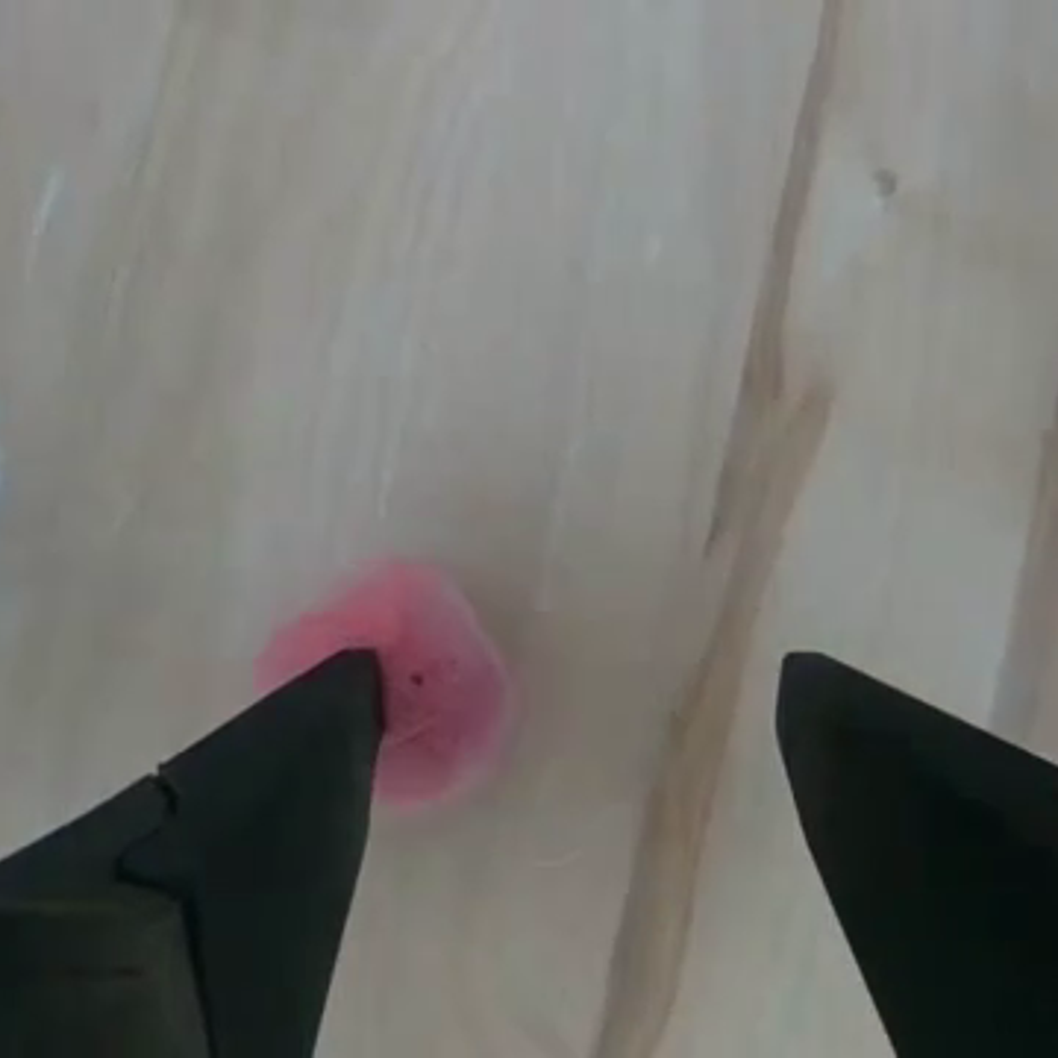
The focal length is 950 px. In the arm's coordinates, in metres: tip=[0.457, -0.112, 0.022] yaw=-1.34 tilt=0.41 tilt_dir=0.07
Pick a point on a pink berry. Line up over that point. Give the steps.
Pink berry: pixel (401, 674)
Where the gripper would land: (553, 680)
Gap right in the picture ~ -0.021 m
Gap up in the picture ~ 0.002 m
Picture right, in the arm's axes = (cos(yaw), sin(yaw)) = (cos(-1.34), sin(-1.34)) = (0.229, -0.973)
Picture up, in the arm's axes = (-sin(yaw), cos(yaw)) = (0.973, 0.229)
Move = gap right * picture right + gap up * picture up = -0.021 * (0.229, -0.973) + 0.002 * (0.973, 0.229) = (-0.003, 0.021) m
New position = tip + move = (0.457, -0.112) + (-0.003, 0.021) = (0.454, -0.091) m
Distance to move = sqrt((-0.003)**2 + 0.021**2) = 0.021 m
Lined up before moving (within 0.02 m)? 0.021 >= 0.02, so no
